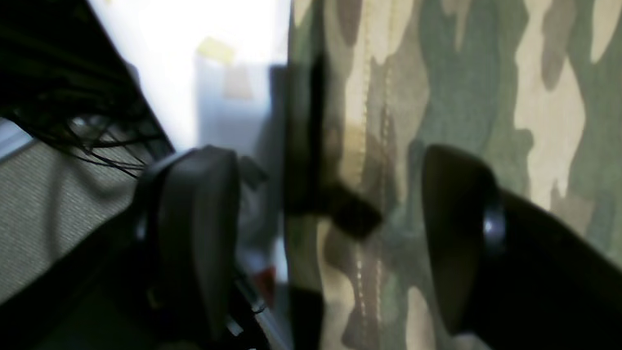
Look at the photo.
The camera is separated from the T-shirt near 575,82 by 123 mm.
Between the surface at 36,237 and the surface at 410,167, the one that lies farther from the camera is the surface at 36,237.
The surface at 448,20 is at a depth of 112 mm.
